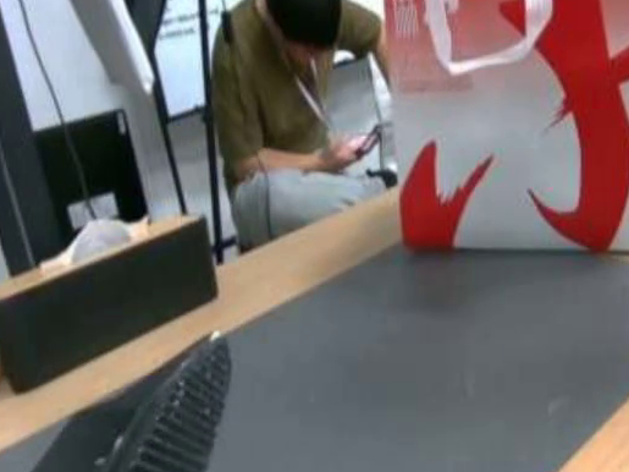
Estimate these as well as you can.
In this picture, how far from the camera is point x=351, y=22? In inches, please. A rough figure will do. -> 84
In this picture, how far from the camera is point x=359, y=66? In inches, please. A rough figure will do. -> 92
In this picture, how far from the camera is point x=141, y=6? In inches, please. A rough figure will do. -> 53
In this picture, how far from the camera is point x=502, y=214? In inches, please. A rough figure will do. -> 25
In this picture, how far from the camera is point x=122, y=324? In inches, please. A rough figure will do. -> 28
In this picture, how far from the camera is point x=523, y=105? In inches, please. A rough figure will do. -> 23
